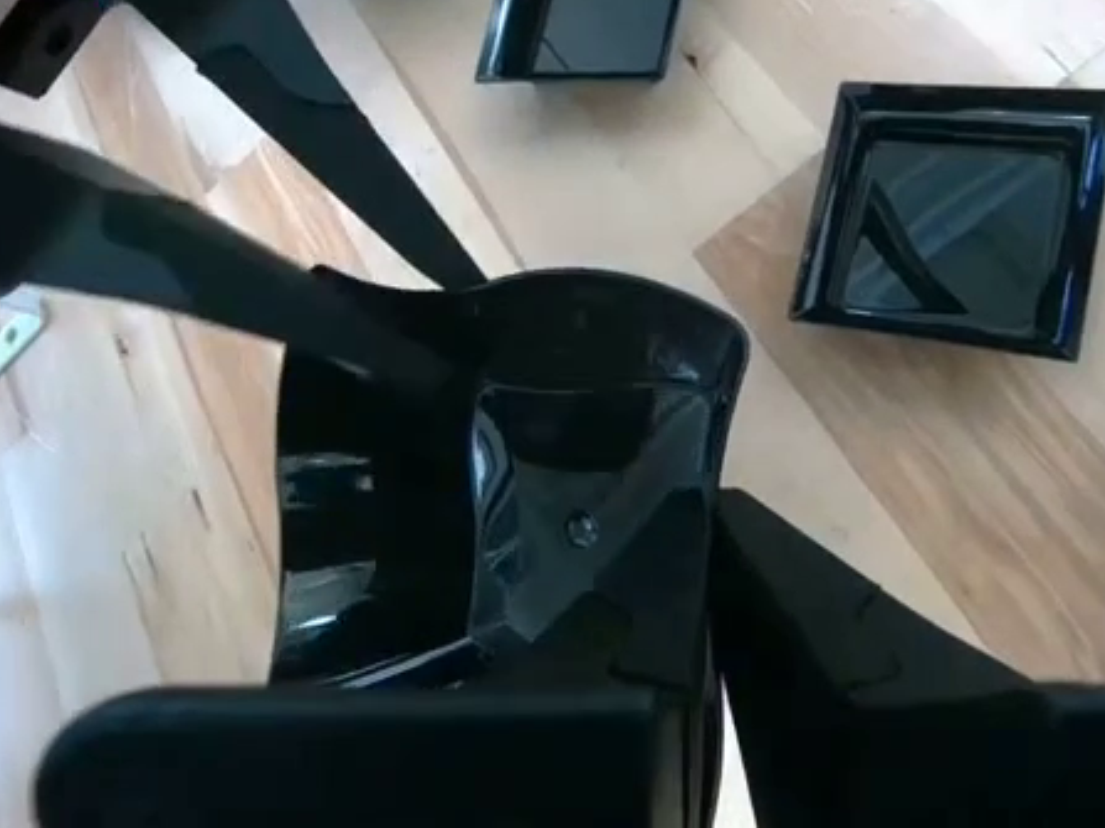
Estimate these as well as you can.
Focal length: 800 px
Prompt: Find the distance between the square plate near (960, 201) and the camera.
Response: The camera is separated from the square plate near (960, 201) by 0.191 m.

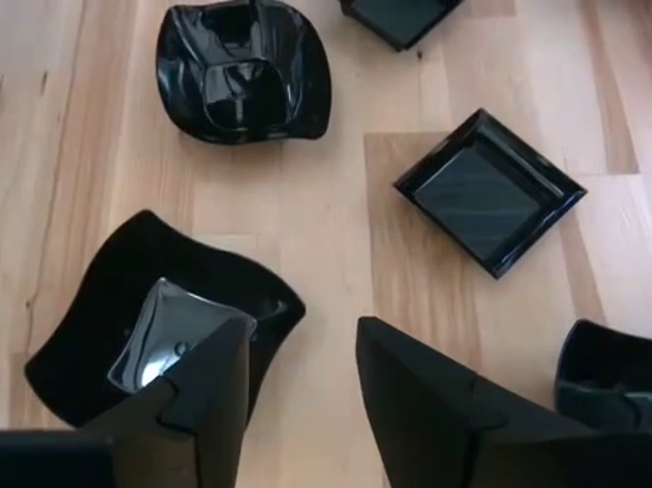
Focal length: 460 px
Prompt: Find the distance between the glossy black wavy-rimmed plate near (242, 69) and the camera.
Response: The camera is separated from the glossy black wavy-rimmed plate near (242, 69) by 0.221 m.

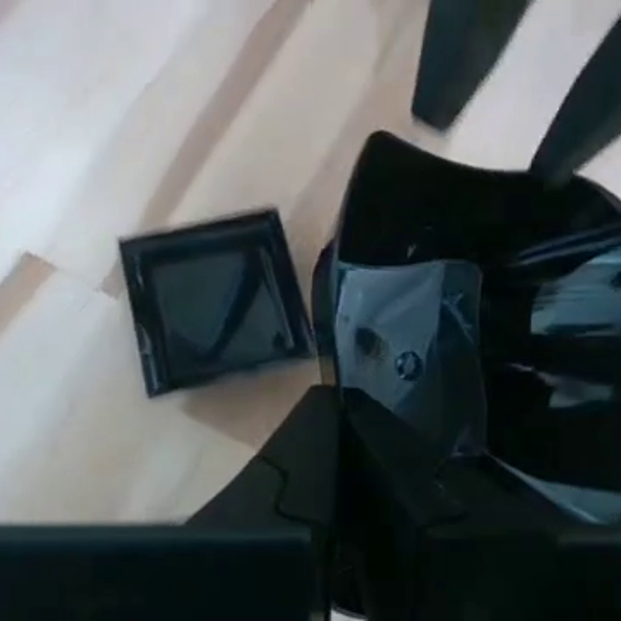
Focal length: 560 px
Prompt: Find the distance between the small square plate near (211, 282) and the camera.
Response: The camera is separated from the small square plate near (211, 282) by 0.219 m.

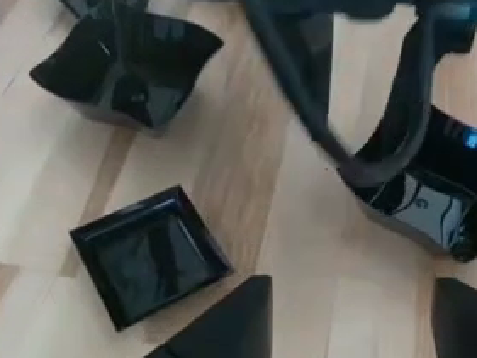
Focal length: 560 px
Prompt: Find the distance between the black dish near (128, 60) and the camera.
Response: The camera is separated from the black dish near (128, 60) by 0.340 m.

